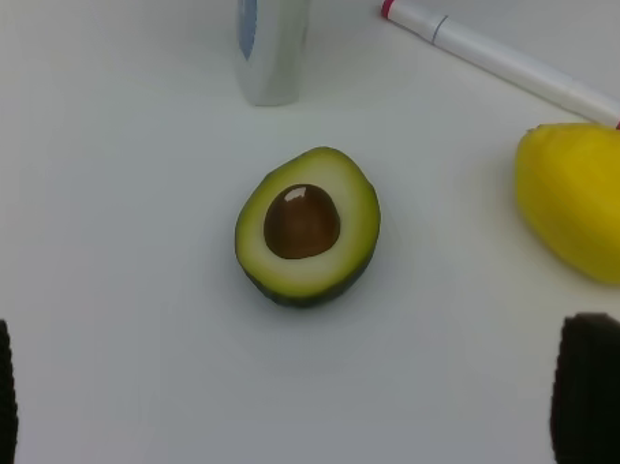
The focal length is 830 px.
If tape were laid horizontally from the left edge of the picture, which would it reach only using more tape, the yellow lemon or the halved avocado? The yellow lemon.
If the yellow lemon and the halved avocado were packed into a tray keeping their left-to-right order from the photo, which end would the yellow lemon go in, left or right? Right.
